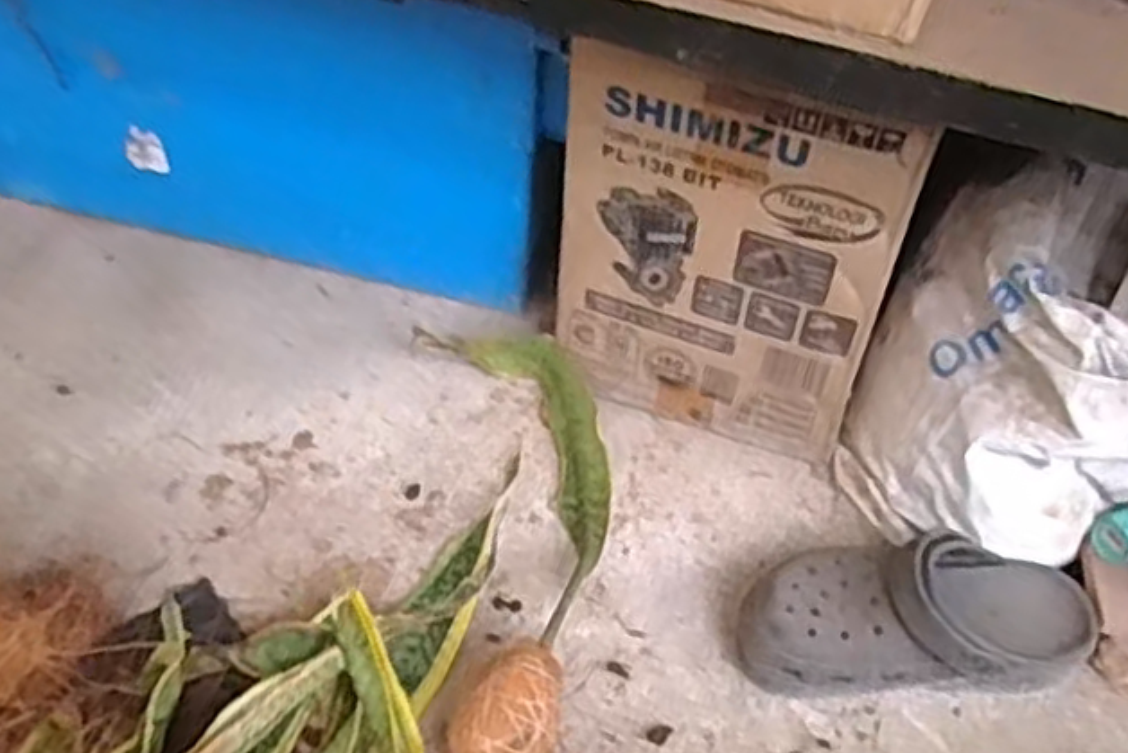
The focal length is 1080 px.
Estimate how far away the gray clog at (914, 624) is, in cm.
71.8
